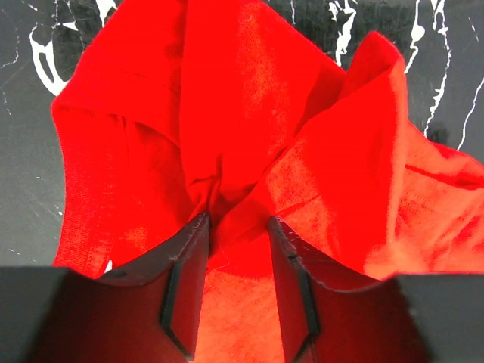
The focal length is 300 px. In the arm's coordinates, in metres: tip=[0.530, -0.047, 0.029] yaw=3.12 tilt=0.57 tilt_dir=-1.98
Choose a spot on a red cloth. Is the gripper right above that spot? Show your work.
Red cloth: pixel (199, 106)
Spot straight below the gripper: (239, 222)
Gap right in the picture ≈ -0.018 m
Gap up in the picture ≈ 0.057 m
Picture right, in the arm's axes = (cos(yaw), sin(yaw)) = (cos(3.12), sin(3.12)) = (-1.000, 0.022)
Picture up, in the arm's axes = (-sin(yaw), cos(yaw)) = (-0.022, -1.000)
Move = gap right × picture right + gap up × picture up = -0.018 × (-1.000, 0.022) + 0.057 × (-0.022, -1.000) = (0.017, -0.057) m
New position = tip + move = (0.530, -0.047) + (0.017, -0.057) = (0.547, -0.104) m
Distance to move = √(0.017² + (-0.057)²) = 0.059 m
Lined up (within 0.02 m)? 0.059 ≥ 0.02, so no
